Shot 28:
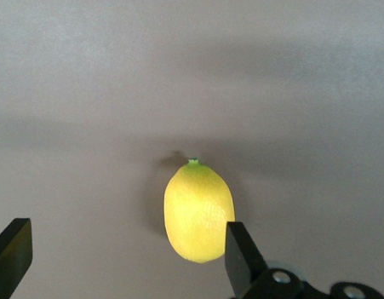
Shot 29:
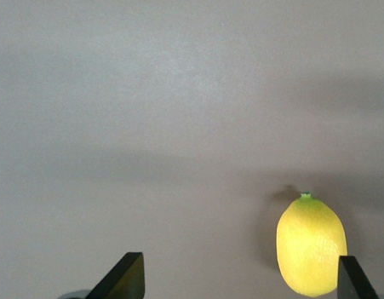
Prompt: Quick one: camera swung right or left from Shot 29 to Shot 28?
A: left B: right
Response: B

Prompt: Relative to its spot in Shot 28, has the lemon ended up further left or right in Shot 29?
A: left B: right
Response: B

